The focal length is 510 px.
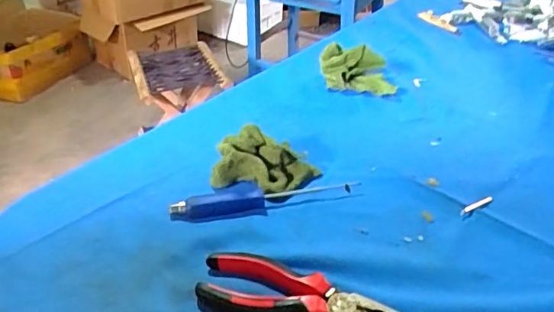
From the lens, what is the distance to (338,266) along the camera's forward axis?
0.45 meters

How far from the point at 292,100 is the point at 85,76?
5.822 feet

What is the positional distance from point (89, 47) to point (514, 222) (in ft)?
6.62

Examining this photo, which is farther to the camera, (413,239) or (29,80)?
(29,80)

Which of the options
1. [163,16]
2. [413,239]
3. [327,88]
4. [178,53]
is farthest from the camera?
[163,16]

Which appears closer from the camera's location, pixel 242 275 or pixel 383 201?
pixel 242 275

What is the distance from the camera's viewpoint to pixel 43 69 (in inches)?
86.46

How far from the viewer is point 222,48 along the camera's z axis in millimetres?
2367

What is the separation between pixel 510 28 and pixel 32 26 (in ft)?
5.99

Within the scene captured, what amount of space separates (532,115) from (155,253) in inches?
20.11

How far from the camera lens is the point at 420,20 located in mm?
971

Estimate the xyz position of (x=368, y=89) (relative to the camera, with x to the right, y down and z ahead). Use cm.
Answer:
(12.9, -9.4, 71.8)

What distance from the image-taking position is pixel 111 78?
7.328 feet

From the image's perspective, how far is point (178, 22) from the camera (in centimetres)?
219.8

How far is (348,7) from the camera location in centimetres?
174.9

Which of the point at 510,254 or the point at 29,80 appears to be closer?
the point at 510,254

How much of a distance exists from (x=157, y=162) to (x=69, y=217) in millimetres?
115

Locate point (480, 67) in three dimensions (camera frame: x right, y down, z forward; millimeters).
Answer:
(315, -137, 794)

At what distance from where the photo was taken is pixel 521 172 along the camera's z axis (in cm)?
56.6

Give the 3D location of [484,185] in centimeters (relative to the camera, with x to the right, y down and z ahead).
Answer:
(22.2, 3.1, 54.7)

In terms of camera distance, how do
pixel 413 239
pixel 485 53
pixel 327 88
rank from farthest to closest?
pixel 485 53 → pixel 327 88 → pixel 413 239

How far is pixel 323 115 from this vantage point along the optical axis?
66.6 centimetres

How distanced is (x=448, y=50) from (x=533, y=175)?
1.178ft
